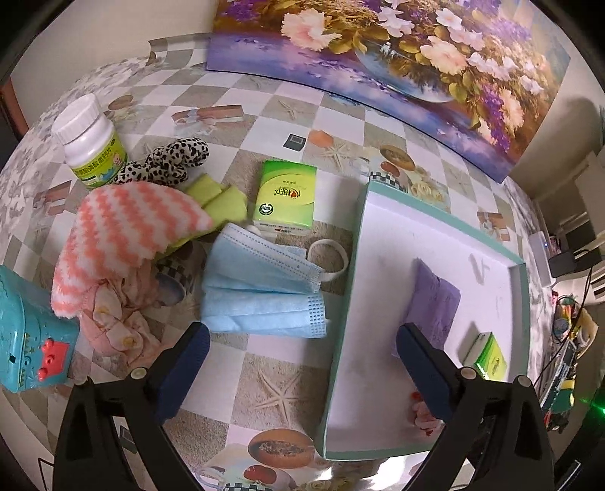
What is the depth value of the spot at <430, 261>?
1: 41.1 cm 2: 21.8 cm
2
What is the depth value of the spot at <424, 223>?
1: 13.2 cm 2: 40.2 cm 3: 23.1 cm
3
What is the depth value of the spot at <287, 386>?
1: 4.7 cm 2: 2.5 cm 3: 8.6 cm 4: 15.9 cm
4
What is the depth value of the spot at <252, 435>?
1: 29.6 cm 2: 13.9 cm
2
